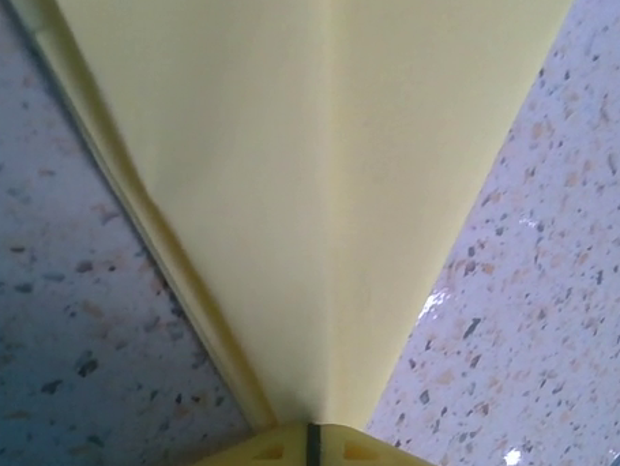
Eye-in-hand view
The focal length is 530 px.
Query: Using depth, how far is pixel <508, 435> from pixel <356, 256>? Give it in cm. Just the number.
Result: 7.9
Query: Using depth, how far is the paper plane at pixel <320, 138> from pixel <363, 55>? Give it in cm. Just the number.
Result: 1.4
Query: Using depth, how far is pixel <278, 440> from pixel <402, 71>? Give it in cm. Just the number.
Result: 6.1
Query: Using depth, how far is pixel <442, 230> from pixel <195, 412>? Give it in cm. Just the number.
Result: 5.5
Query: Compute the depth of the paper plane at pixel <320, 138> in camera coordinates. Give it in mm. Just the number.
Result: 79
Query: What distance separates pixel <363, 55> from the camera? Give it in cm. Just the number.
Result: 8.1
